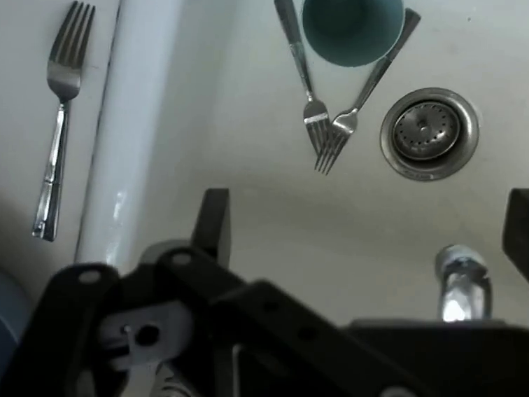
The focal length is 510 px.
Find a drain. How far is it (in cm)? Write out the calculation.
Location: (428, 134)
Edges: (381, 134), (477, 134)
Size in the image = 477 - 381 = 96 px
Actual size ≈ 11.6 cm
Distance from the camera = focal length · actual size / size in the image = 510 · 11.6 / 96 = 61.6 cm
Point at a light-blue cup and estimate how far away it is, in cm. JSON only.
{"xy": [353, 13], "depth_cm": 53.5}
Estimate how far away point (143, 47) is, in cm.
39.0
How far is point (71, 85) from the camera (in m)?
0.399
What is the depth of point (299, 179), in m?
0.616
